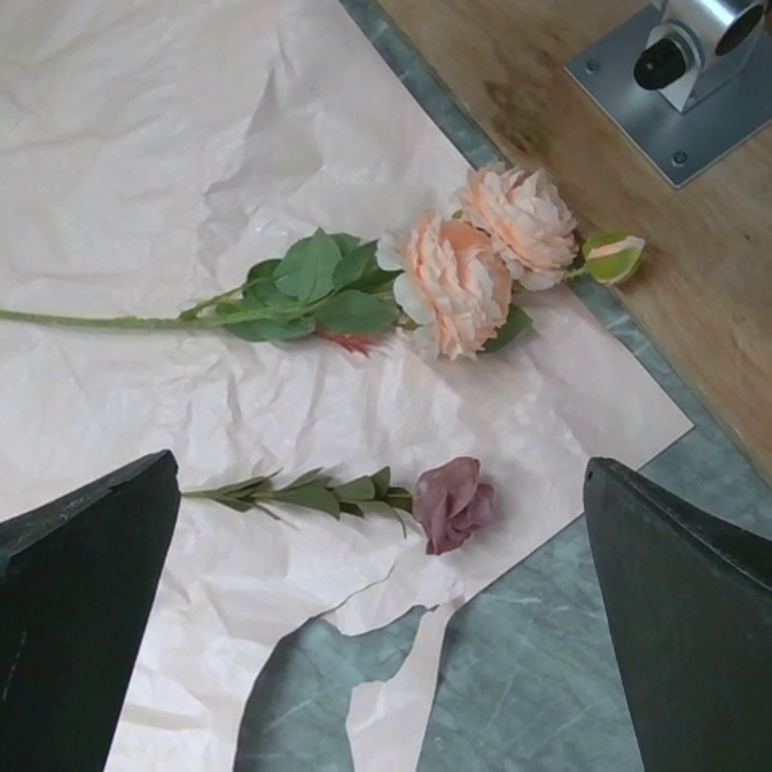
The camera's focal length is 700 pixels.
Operator: The paper seen at (61,156) right of the gripper? Yes or no?
Robot: no
Operator: What's the distance to the paper seen at (61,156) from the camera position?
Robot: The depth is 17.6 inches.
